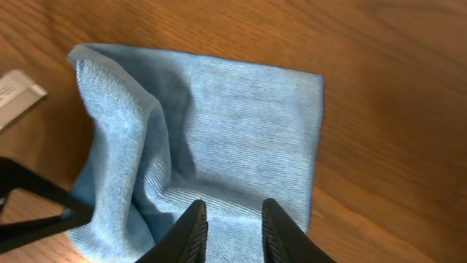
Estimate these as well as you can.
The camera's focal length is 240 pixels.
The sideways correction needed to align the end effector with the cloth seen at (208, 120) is 26 mm to the left.
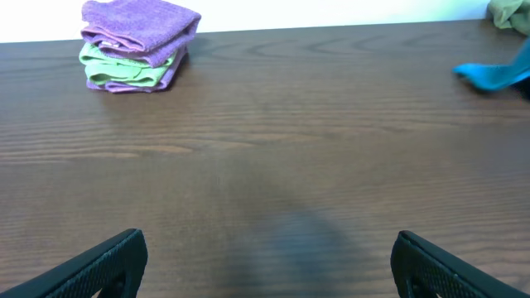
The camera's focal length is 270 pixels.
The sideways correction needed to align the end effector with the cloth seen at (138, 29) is 180 mm to the left.
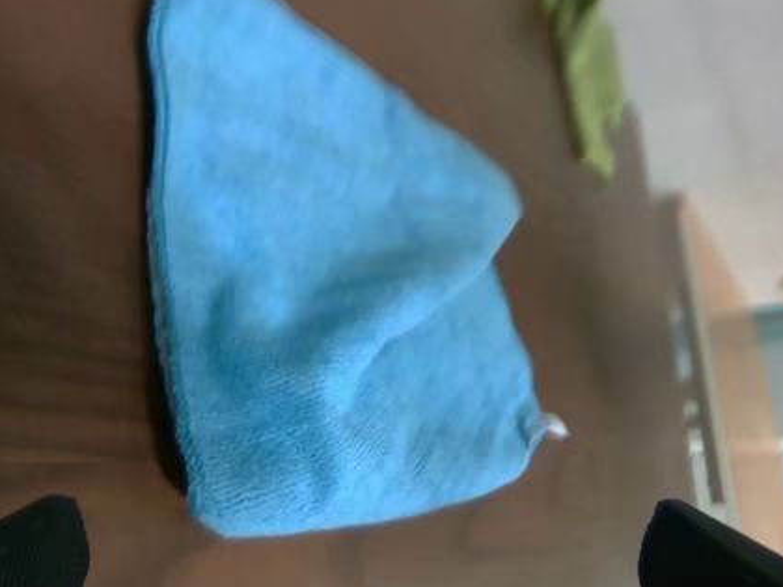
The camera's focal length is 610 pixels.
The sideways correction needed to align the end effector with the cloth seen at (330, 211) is 12 mm to the left.
